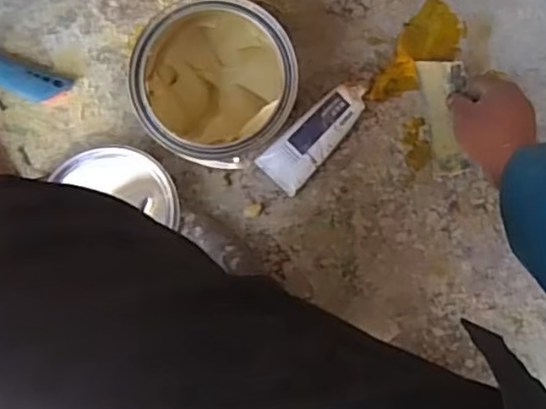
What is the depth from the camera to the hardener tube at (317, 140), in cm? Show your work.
Edges: (365, 87), (272, 181)
Actual span across the view ≈ 14.9 cm
Apparent span = √((365 - 272)² + (181 - 87)²) = 132 px
Focal length ≈ 650 px
Distance from the camera = focal length · actual span / apparent span = 650 · 14.9 / 132 = 73.4 cm
